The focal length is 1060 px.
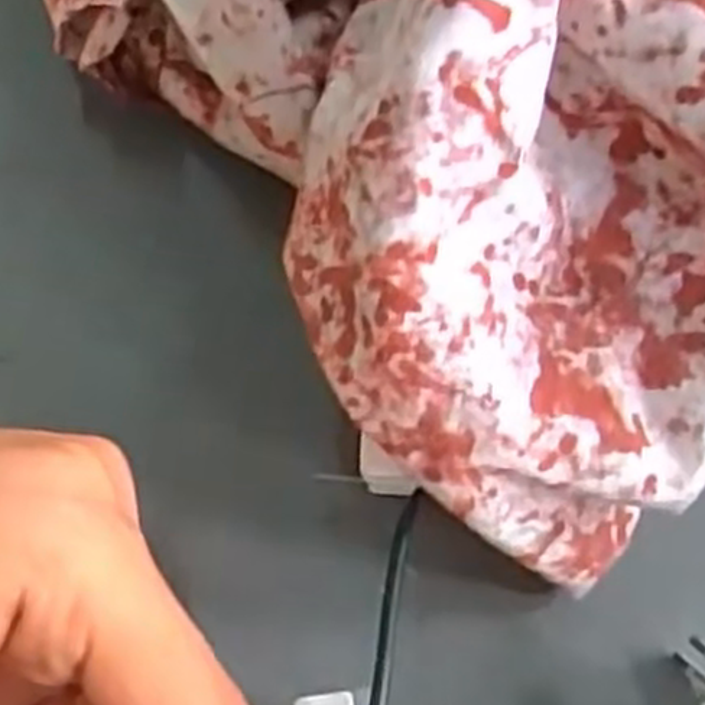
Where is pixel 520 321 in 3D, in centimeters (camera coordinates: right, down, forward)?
(2.8, -0.5, 18.1)

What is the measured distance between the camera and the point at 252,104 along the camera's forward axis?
0.202 m

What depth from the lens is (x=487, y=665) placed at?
215 mm

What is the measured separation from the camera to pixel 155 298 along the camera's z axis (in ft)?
0.753

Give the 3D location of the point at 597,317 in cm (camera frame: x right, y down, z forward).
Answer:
(4.3, -0.6, 19.0)

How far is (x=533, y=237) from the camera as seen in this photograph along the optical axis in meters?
0.181

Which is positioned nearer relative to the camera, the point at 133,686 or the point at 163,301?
the point at 133,686

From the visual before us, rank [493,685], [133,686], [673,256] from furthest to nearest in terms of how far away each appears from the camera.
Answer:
[493,685]
[673,256]
[133,686]

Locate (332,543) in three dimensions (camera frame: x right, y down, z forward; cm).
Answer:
(-0.4, 3.8, 21.8)

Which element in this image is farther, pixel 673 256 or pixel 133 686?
pixel 673 256

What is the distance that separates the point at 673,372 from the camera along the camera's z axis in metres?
0.190

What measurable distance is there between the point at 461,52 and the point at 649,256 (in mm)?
57

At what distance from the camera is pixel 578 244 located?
19.1cm

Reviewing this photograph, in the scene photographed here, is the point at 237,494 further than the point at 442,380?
Yes

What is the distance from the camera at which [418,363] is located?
0.171 meters

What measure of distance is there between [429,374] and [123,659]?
63 millimetres

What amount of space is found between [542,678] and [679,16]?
126mm

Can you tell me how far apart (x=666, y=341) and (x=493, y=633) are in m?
0.068

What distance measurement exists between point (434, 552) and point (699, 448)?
58 millimetres

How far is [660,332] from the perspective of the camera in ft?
0.630

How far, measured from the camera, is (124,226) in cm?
23.5

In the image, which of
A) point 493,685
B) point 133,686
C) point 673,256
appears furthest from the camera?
point 493,685
